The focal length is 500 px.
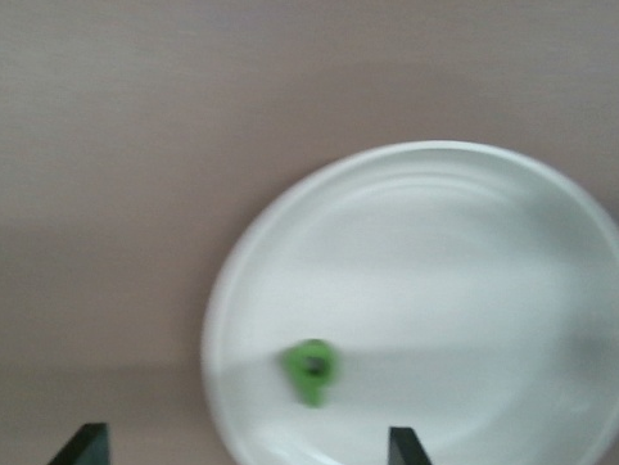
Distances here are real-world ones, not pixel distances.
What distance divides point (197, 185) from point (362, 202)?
7.8 centimetres

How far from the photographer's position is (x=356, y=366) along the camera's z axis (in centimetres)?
24.8

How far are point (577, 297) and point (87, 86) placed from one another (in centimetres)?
24.8

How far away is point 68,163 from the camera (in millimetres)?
231

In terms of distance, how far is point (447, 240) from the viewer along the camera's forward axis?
0.237 m

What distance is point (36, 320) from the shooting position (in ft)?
0.799

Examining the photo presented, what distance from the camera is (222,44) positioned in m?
0.224

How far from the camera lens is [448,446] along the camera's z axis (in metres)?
0.259

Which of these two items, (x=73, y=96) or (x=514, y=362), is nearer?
(x=73, y=96)

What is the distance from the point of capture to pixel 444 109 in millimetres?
233

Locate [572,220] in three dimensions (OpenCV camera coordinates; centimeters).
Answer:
(11.6, -0.5, 22.5)

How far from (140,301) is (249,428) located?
0.083 metres

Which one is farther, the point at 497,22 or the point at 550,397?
the point at 550,397

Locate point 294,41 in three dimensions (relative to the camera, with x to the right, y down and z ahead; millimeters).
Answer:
(-7, -85, 225)

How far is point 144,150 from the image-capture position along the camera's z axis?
23.1cm

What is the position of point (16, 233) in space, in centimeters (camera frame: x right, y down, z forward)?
(-14.4, 0.0, 23.5)

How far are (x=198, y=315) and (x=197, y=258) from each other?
0.029 metres

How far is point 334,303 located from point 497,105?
0.118 meters

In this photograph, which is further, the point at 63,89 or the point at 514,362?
the point at 514,362

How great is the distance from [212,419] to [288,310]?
0.251 feet

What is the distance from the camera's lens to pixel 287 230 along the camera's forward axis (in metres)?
0.223
